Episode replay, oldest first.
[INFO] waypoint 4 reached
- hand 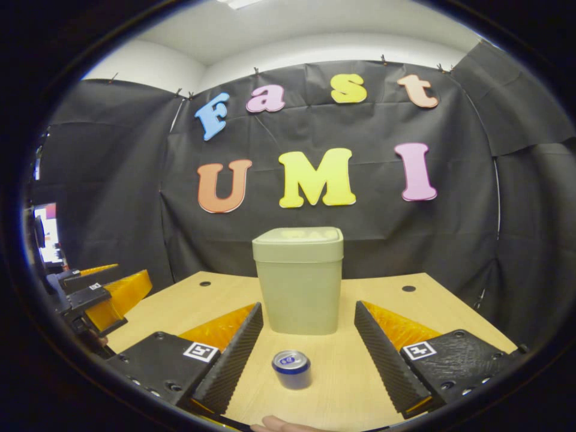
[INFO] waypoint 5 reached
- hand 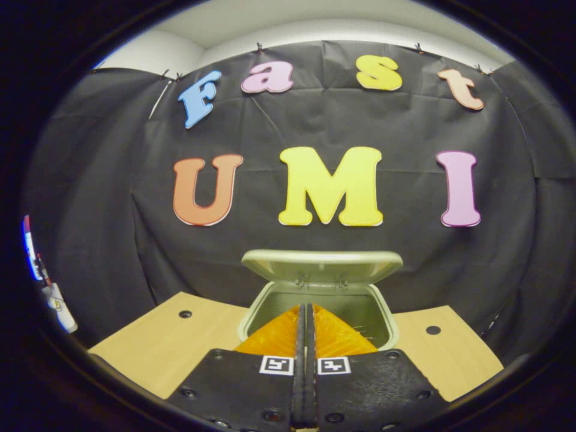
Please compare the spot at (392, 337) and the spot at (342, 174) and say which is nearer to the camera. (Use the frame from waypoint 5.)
The spot at (392, 337).

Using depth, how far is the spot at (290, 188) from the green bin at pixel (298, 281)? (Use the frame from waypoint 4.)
581 millimetres.

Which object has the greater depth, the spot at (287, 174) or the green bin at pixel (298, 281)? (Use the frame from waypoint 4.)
The spot at (287, 174).

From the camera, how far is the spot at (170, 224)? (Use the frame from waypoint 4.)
943 millimetres.

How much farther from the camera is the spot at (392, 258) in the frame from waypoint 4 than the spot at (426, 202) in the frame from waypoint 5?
228 millimetres.

